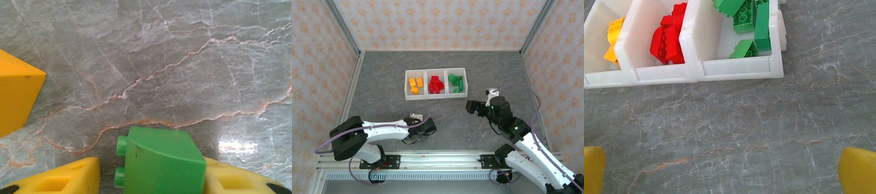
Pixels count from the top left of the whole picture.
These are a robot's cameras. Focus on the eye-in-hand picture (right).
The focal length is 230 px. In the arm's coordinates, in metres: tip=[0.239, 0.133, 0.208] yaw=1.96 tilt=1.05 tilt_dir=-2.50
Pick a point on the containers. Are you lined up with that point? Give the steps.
Containers: pixel (737, 69)
Where the gripper would land if it went straight down: (796, 190)
Gap right in the image ≈ -0.046 m
Gap up in the image ≈ 0.141 m
Image right, in the arm's axes = (cos(yaw), sin(yaw)) = (cos(1.96), sin(1.96)) = (-0.379, 0.925)
Image up, in the arm's axes = (-sin(yaw), cos(yaw)) = (-0.925, -0.379)
Move = gap right × image right + gap up × image up = -0.046 × (-0.379, 0.925) + 0.141 × (-0.925, -0.379) = (-0.113, -0.096) m
Goal = tip + move = (0.239, 0.133) + (-0.113, -0.096) = (0.126, 0.037) m
Length of the move = √((-0.113)² + (-0.096)²) = 0.148 m
Lined up (within 0.02 m)? 0.148 ≥ 0.02, so no
